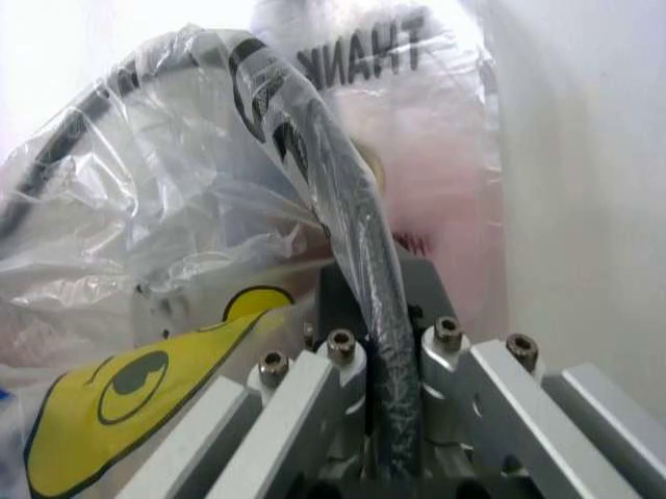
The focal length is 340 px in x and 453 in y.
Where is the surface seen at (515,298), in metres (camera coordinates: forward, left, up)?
(0.360, -0.201, -0.037)

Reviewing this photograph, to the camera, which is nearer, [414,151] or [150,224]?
[150,224]

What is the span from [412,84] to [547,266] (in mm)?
200

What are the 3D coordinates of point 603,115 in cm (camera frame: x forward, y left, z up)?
(28.8, -23.8, 8.9)

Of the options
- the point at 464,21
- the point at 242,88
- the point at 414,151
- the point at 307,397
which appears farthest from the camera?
the point at 414,151

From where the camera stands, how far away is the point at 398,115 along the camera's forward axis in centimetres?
30.5

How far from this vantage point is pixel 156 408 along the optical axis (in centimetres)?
10.6

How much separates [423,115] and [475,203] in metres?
0.073

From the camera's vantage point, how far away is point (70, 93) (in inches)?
19.11

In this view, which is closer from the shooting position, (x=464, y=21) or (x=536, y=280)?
(x=464, y=21)

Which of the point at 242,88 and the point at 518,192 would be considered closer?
the point at 242,88

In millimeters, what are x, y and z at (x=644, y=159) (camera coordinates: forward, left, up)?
(287, -273, 61)

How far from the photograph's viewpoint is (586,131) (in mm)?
295

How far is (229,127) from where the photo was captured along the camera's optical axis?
13.9 centimetres

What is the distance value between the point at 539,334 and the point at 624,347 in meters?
0.077

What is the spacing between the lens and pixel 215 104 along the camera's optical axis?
13.5 centimetres

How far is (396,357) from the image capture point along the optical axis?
3.56 inches

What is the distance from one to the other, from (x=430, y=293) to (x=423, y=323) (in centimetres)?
1.2

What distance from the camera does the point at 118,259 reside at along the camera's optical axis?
0.536ft

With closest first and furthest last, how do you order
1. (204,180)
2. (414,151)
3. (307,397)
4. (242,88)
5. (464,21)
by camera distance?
(307,397), (242,88), (204,180), (464,21), (414,151)

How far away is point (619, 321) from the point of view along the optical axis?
0.334 metres

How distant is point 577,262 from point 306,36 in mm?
316

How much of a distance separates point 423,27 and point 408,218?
127mm
